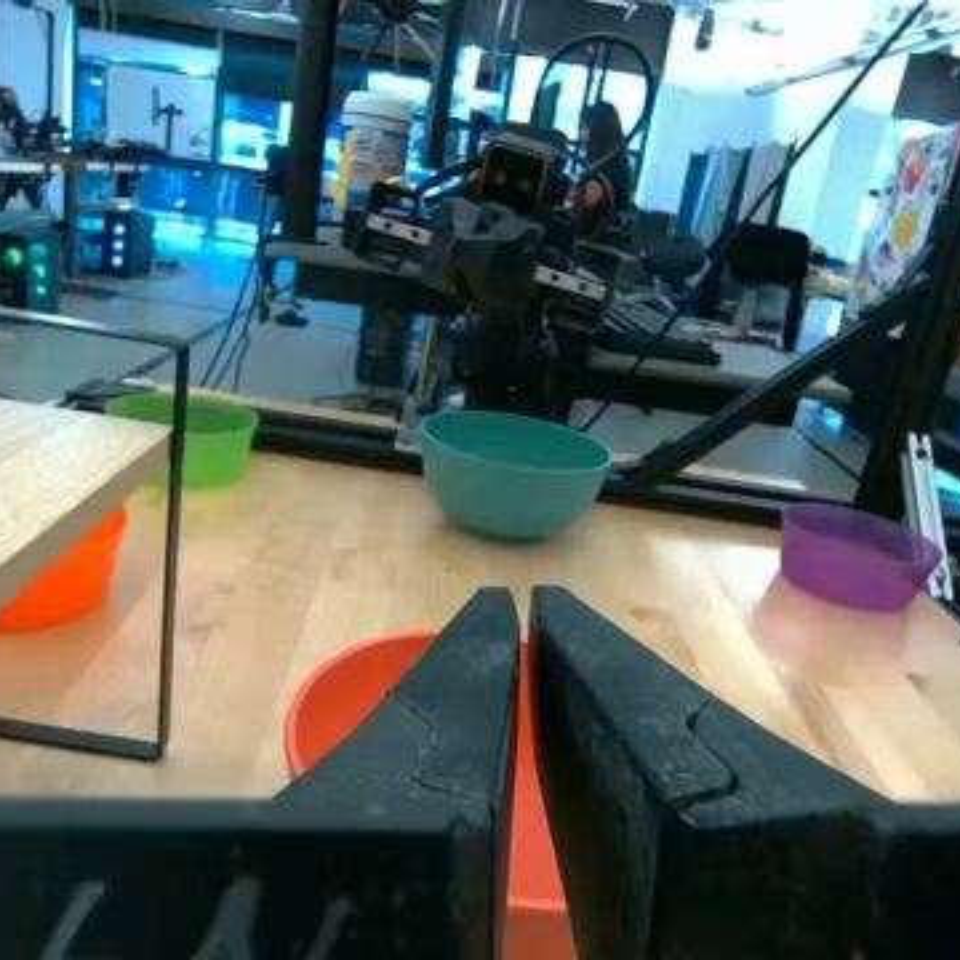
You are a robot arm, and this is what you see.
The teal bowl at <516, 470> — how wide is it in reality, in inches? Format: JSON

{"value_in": 5.1}

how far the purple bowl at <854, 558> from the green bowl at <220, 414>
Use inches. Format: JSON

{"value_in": 20.1}

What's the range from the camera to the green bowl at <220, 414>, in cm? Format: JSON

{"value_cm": 72.8}

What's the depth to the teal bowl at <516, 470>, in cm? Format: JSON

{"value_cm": 60.3}

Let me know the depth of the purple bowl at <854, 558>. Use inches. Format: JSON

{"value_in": 24.7}

